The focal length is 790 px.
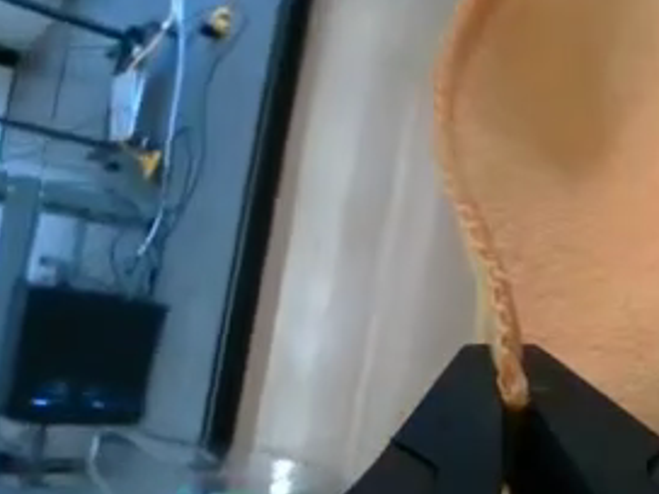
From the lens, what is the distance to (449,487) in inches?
2.57

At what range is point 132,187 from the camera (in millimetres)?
3431

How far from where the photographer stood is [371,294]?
1.578 ft

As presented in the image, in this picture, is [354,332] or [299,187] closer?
[354,332]

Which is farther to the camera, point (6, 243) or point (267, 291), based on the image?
point (6, 243)

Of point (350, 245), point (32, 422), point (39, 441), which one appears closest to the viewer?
point (350, 245)

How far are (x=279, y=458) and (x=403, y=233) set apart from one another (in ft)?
0.595

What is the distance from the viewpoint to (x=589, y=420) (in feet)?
0.253

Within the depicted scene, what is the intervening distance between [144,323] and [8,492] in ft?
3.038

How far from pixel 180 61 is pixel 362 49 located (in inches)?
119.52

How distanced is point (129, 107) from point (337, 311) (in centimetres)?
312.4

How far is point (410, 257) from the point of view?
1.491ft

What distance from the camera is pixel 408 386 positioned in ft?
1.424

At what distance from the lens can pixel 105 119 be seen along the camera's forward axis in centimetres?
354.7

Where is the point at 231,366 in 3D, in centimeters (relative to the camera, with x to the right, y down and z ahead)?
(-7.2, 9.0, 59.9)

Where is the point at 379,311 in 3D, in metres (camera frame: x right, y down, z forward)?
(0.031, 0.039, 0.470)

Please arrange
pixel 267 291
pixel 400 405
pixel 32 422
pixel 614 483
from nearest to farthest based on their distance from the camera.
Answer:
pixel 614 483 → pixel 400 405 → pixel 267 291 → pixel 32 422

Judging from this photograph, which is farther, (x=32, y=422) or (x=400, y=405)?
(x=32, y=422)

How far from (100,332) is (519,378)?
118.96 inches

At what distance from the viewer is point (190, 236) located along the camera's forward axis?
3.007 metres

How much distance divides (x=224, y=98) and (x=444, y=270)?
8.758 ft

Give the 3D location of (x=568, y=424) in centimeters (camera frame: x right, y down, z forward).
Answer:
(2.4, 1.8, 7.6)

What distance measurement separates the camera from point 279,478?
523 mm
